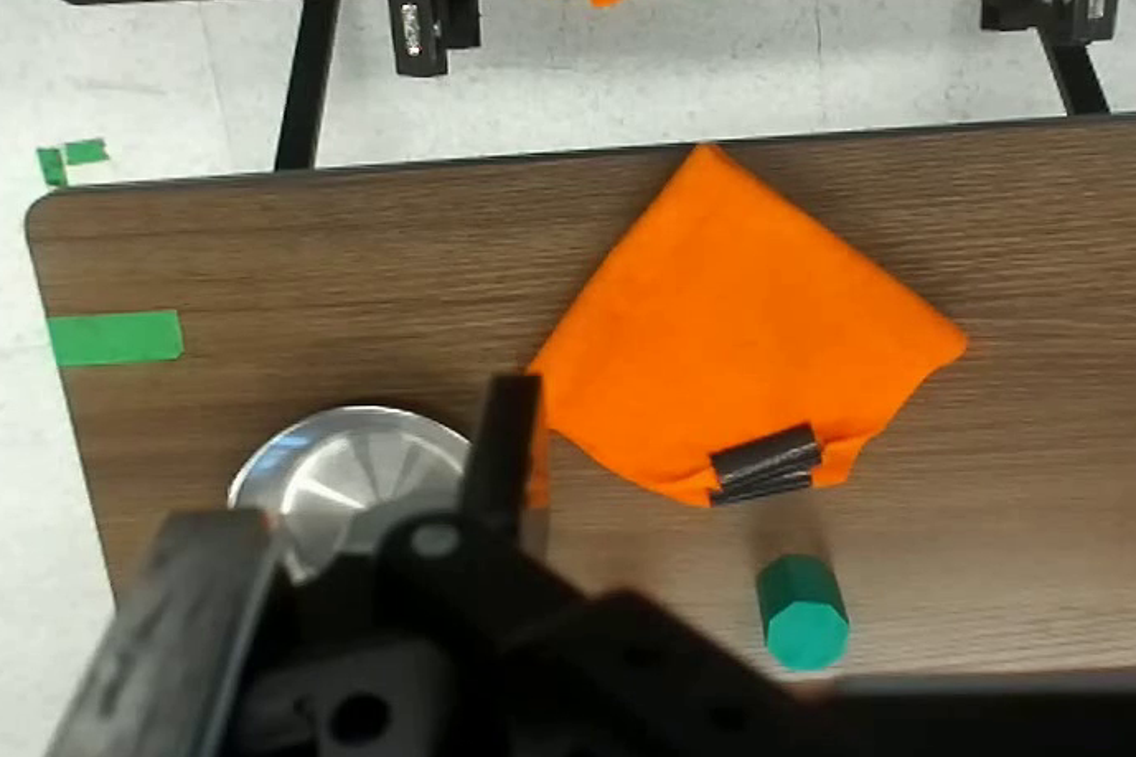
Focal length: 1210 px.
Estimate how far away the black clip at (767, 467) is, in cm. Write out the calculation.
Physical span ≈ 4.9 cm
Edges: (720, 483), (820, 450)
Span in the image = sqrt((820 - 720)^2 + (483 - 450)^2) = 105 px
Distance = focal length * physical span / span in the image = 1210 * 4.9 / 105 = 56.5 cm
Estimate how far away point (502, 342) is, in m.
0.566
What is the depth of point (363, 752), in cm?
11.5
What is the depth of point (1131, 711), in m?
0.094
